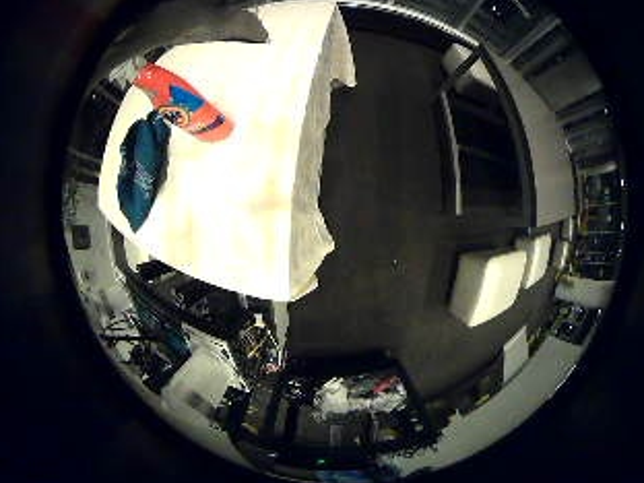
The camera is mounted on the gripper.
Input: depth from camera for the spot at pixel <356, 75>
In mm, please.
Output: 711 millimetres.
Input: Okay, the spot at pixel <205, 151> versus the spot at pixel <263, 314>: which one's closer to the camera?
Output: The spot at pixel <205, 151>.
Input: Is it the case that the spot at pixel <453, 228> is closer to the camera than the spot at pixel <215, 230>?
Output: No.
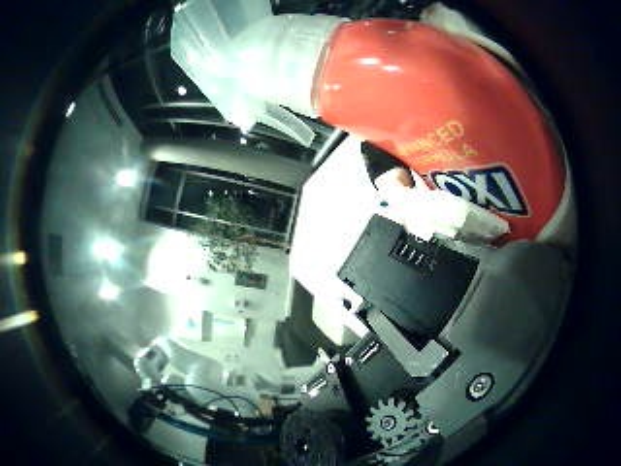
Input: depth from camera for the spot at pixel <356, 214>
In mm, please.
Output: 582 millimetres.
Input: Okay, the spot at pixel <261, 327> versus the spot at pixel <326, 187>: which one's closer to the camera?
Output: The spot at pixel <326, 187>.
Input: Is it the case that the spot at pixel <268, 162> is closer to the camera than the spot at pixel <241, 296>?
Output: Yes.
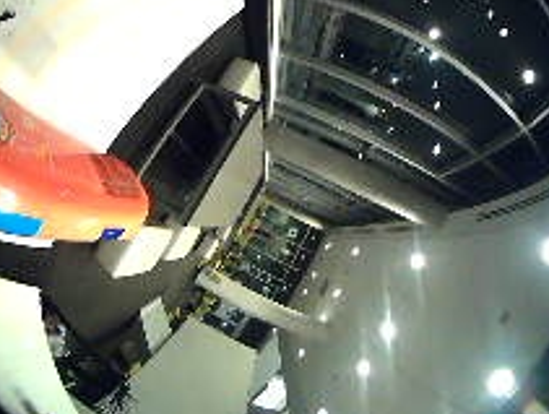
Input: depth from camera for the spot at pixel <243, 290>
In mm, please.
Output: 5411 millimetres.
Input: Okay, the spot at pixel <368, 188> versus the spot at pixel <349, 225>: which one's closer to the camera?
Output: The spot at pixel <368, 188>.
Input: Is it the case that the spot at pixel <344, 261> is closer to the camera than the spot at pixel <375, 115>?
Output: No.
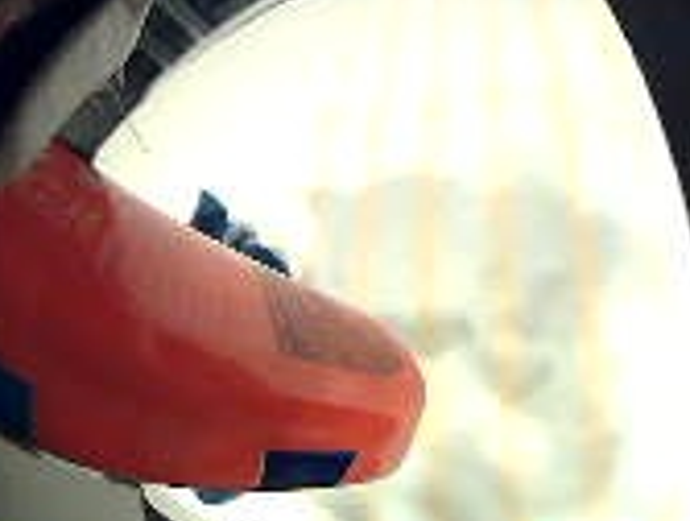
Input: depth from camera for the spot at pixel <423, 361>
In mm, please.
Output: 252 millimetres.
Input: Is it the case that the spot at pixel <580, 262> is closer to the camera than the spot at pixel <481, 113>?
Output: Yes.
